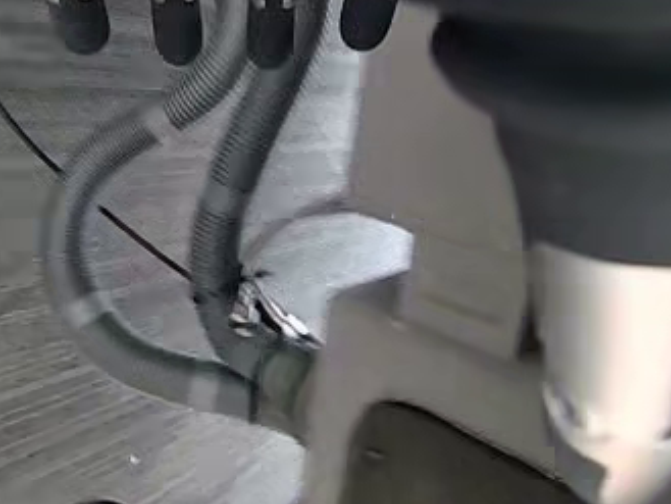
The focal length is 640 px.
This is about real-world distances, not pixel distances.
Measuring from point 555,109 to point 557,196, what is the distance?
0.041 feet

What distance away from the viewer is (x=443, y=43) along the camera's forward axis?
0.245 ft

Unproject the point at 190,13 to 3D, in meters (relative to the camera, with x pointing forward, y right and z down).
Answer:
(0.170, -0.040, -0.066)

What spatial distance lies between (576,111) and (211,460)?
47.53 inches

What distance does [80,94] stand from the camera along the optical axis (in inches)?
29.85

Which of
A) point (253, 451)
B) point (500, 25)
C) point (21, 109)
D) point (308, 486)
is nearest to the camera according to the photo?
point (500, 25)

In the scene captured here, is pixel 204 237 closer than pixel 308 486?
No

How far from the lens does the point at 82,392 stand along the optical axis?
89.6cm

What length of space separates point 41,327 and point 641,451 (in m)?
0.844

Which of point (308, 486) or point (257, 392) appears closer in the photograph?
point (308, 486)

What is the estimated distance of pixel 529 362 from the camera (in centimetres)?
22.5

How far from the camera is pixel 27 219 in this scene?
752 mm

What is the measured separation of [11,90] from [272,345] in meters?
0.450

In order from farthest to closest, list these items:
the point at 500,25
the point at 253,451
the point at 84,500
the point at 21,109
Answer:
the point at 253,451
the point at 84,500
the point at 21,109
the point at 500,25

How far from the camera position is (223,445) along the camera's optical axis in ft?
3.922

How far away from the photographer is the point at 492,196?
224 millimetres

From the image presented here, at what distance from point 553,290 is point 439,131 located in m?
0.156

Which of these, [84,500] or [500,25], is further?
[84,500]

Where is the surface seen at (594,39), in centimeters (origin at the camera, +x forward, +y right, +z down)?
(6.0, 2.3, -1.9)

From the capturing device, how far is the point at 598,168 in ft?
0.223

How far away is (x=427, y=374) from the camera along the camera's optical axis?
249 mm

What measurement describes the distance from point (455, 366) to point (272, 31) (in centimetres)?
13.8

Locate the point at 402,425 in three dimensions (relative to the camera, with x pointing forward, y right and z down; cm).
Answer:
(25.5, 2.6, 6.8)
